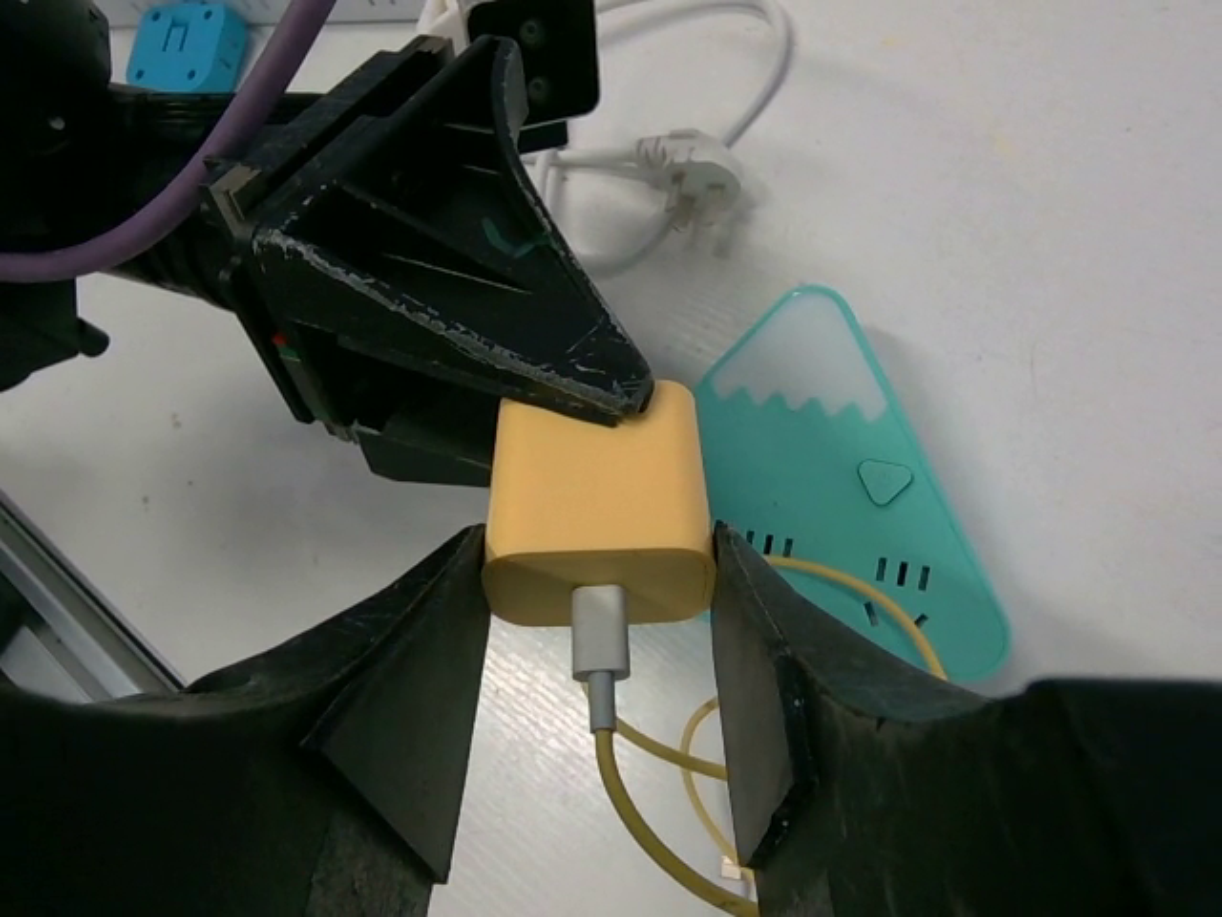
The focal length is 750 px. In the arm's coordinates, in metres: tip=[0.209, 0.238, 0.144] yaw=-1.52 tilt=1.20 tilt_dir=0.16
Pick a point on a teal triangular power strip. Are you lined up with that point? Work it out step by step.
Teal triangular power strip: pixel (816, 467)
Spot straight below the gripper: (599, 548)
Offset right in the picture ≈ 0.039 m
Offset up in the picture ≈ 0.042 m
Picture right, in the arm's axes = (cos(yaw), sin(yaw)) = (cos(-1.52), sin(-1.52)) = (0.051, -0.999)
Picture up, in the arm's axes = (-sin(yaw), cos(yaw)) = (0.999, 0.051)
Move = offset right × picture right + offset up × picture up = 0.039 × (0.051, -0.999) + 0.042 × (0.999, 0.051) = (0.044, -0.037) m
New position = tip + move = (0.209, 0.238) + (0.044, -0.037) = (0.253, 0.201) m
Distance to move = √(0.044² + (-0.037)²) = 0.057 m
Lined up (within 0.02 m)? 0.057 ≥ 0.02, so no
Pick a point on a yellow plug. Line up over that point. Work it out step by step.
Yellow plug: pixel (596, 505)
Spot straight below the gripper: (599, 548)
Offset right in the picture ≈ 0.004 m
Offset up in the picture ≈ 0.005 m
Picture right, in the arm's axes = (cos(yaw), sin(yaw)) = (cos(-1.52), sin(-1.52)) = (0.051, -0.999)
Picture up, in the arm's axes = (-sin(yaw), cos(yaw)) = (0.999, 0.051)
Move = offset right × picture right + offset up × picture up = 0.004 × (0.051, -0.999) + 0.005 × (0.999, 0.051) = (0.005, -0.004) m
New position = tip + move = (0.209, 0.238) + (0.005, -0.004) = (0.214, 0.234) m
Distance to move = √(0.005² + (-0.004)²) = 0.006 m
Lined up already (within 0.02 m)? 0.006 < 0.02, so yes
